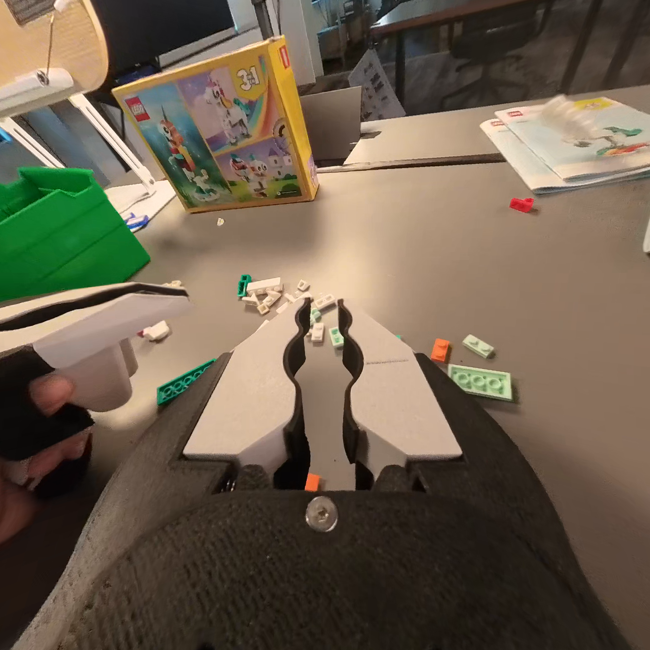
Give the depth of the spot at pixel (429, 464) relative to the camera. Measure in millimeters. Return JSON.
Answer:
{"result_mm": 62}
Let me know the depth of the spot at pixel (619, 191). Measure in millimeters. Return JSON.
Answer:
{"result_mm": 232}
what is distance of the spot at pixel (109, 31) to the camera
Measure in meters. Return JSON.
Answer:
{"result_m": 1.130}
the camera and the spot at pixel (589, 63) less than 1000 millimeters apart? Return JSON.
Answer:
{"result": false}
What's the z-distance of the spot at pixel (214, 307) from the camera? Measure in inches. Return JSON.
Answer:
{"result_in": 10.1}
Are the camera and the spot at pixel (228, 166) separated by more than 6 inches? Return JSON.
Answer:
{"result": true}
